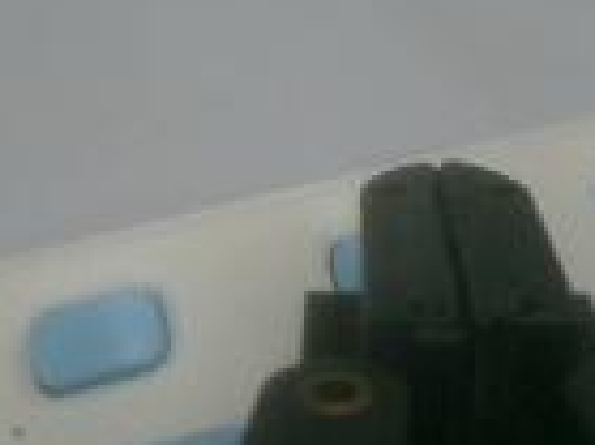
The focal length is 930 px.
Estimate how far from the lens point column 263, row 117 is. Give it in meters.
The depth is 0.175 m.
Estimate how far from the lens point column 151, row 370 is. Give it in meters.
The depth is 0.127 m.
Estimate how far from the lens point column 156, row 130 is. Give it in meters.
The depth is 0.174 m.
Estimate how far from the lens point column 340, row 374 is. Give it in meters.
The depth is 0.074 m.
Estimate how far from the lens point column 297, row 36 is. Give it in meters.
The depth is 0.182 m.
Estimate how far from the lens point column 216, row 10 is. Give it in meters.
The depth is 0.185 m.
